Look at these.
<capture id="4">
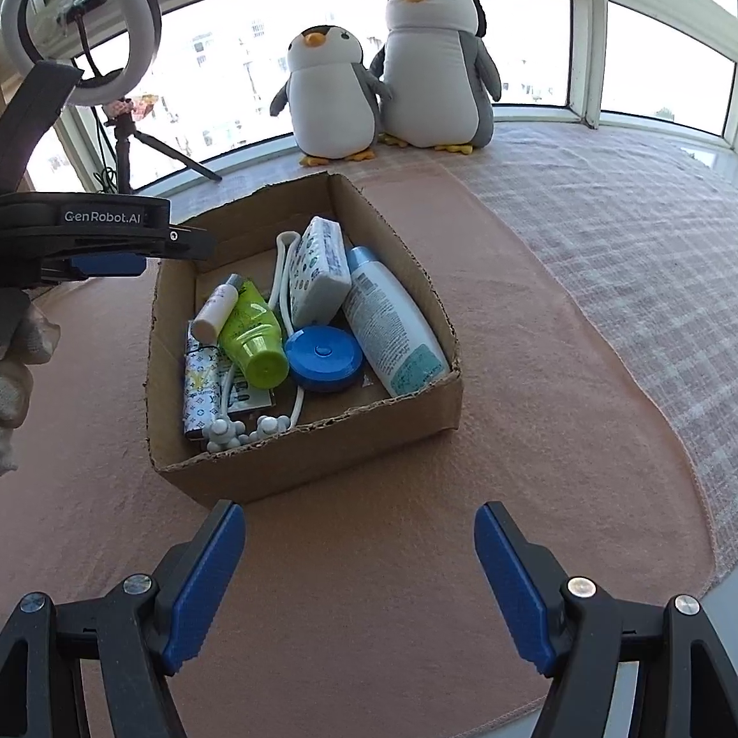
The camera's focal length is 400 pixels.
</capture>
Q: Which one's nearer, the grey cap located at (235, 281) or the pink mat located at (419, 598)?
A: the pink mat
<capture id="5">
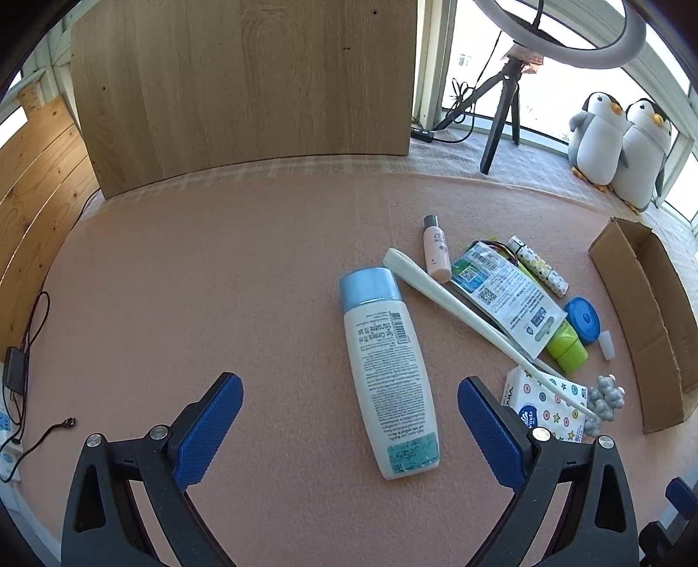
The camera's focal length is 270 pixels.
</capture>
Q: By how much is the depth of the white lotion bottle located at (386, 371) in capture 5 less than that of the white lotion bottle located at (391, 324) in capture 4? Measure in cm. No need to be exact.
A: 5 cm
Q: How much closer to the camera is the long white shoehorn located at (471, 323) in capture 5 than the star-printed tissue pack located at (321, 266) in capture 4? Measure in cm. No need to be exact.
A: 4 cm
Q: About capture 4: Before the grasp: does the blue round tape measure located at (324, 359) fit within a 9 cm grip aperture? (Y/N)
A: Y
